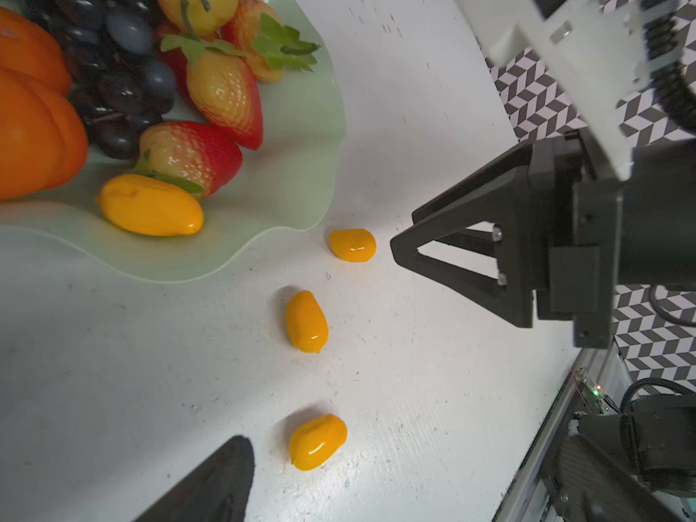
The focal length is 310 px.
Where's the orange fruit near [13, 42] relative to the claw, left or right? left
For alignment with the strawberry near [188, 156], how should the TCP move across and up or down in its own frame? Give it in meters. left by 0.106 m, then up by 0.060 m
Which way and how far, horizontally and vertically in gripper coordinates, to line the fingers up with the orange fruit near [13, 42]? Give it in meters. left by 0.152 m, then up by 0.104 m
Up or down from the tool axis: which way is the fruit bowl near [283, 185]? up
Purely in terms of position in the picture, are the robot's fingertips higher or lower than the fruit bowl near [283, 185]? lower
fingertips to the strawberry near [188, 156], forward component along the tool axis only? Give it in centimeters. 11.0 cm
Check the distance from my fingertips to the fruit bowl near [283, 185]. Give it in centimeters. 15.5 cm
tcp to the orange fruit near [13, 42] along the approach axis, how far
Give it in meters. 0.090 m
